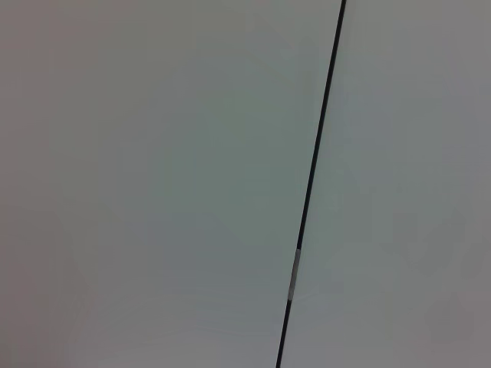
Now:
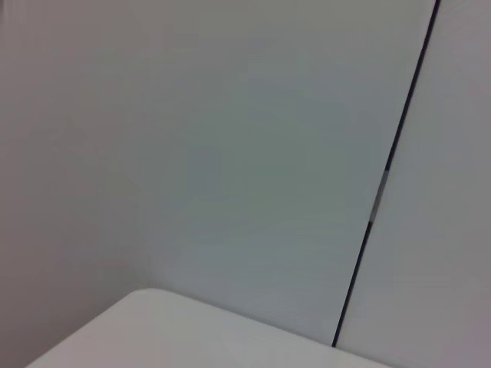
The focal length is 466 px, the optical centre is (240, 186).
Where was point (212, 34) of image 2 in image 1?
[121, 128]
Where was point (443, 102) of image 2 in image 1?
[341, 182]
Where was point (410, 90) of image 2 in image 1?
[311, 172]
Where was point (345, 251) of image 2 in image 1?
[268, 332]
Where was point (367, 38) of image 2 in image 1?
[268, 127]
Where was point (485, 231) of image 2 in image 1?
[394, 301]
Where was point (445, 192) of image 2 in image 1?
[354, 265]
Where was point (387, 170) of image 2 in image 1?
[299, 248]
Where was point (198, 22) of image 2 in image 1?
[106, 118]
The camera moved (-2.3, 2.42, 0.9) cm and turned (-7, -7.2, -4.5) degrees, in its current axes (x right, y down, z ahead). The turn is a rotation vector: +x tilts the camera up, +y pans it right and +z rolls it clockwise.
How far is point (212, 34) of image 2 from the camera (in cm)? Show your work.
In image 1: (121, 128)
Lens distortion: small
Without the rotation = (121, 128) rotated by (7, 7.2, 4.5) degrees = (187, 64)
Shift in y = 64 − 34 = 30 px
Pixels from centre = 64 − 186 = -122 px
Depth = (focal length × move down − pixels from centre × move ahead) ÷ shift = (466 × 2.42 − (-122) × 0.9) ÷ 30 = (1127.72 − (-109.8)) ÷ 30 = 1237.52 ÷ 30 = 41.3 cm
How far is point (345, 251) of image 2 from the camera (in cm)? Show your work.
In image 1: (268, 332)
Lens distortion: small
Without the rotation = (268, 332) rotated by (7, 7.2, 4.5) degrees = (317, 277)
Shift in x = 317 − 345 = -28 px
Pixels from centre = 317 − 240 = 77 px
Depth = (focal length × move right − pixels from centre × move ahead) ÷ shift = (466 × (-2.3) − 77 × 0.9) ÷ (-28) = (-1071.8 − 69.3) ÷ (-28) = -1141.1 ÷ (-28) = 40.8 cm
